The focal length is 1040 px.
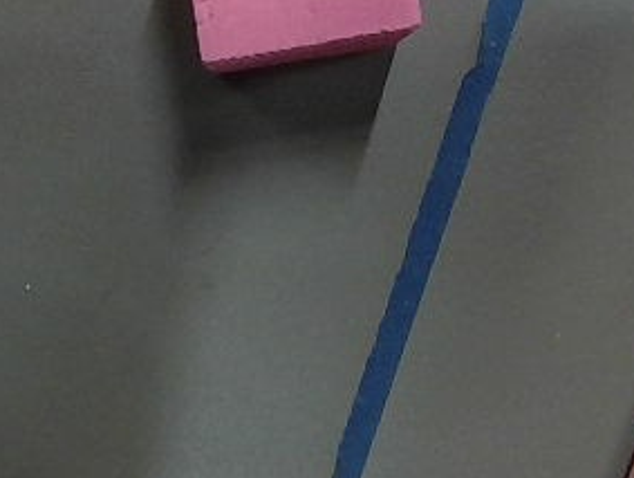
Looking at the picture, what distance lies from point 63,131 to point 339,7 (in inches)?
4.30

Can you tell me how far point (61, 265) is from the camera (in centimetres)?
33.8

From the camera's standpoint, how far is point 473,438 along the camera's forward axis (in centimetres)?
34.8

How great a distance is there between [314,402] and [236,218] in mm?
66

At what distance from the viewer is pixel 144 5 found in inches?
13.01

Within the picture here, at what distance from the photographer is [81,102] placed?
13.11 inches

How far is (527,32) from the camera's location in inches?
13.21

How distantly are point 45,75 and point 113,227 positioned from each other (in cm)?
5.5

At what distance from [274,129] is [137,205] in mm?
51

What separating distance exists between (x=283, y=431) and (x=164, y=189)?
0.291ft

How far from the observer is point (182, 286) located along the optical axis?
340 mm

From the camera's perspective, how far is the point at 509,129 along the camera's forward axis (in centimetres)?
33.9

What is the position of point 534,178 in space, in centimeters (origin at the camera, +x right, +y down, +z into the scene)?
(6.9, -2.0, 34.0)

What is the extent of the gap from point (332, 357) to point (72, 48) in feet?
0.43

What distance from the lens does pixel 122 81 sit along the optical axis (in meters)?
0.33

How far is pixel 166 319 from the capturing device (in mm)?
341

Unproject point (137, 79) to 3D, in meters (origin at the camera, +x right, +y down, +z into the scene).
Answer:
(-0.059, -0.052, 0.333)

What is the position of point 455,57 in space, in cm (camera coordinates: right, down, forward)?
(4.4, -5.8, 33.6)
